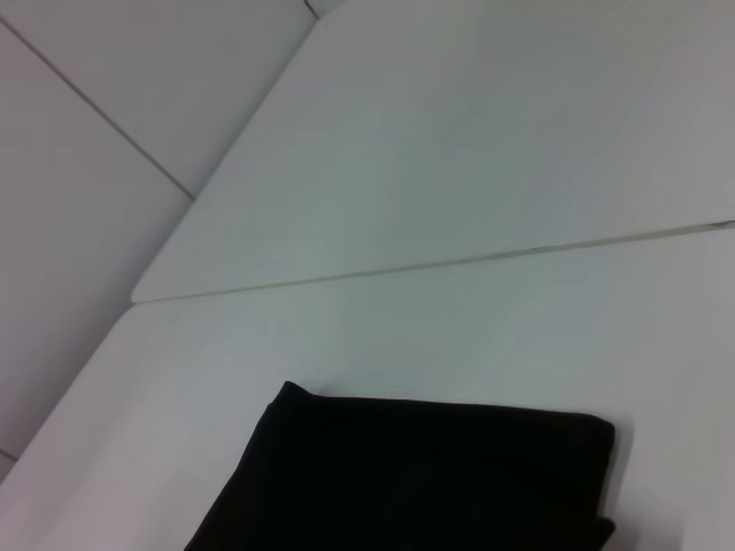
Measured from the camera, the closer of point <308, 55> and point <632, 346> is point <632, 346>.
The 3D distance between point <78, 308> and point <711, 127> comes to thirty inches.
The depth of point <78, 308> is thirty-five inches.
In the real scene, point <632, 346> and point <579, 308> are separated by two inches, point to point.
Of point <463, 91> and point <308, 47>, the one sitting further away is point <308, 47>.
